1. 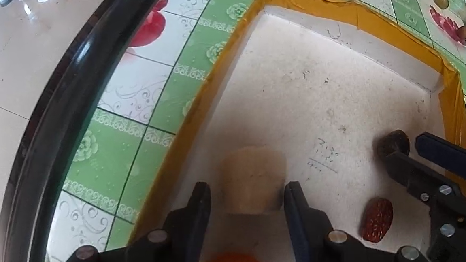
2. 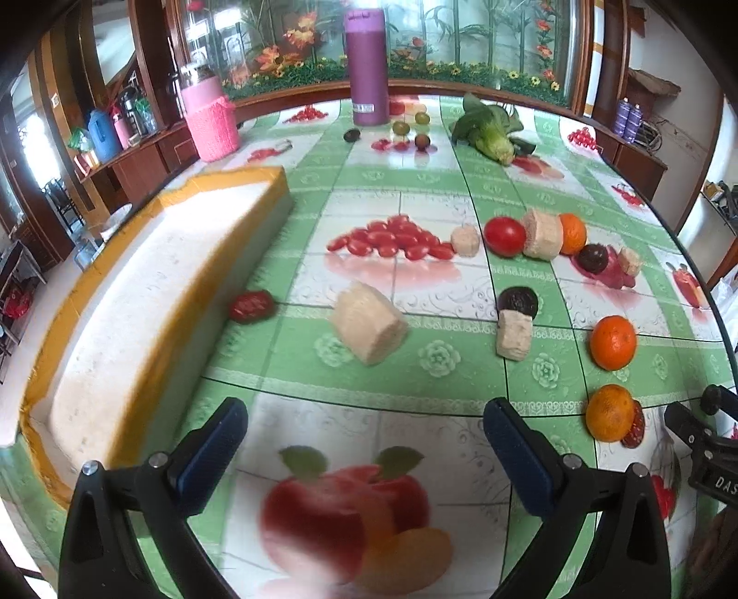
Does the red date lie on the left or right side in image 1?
right
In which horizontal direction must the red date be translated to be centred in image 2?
right
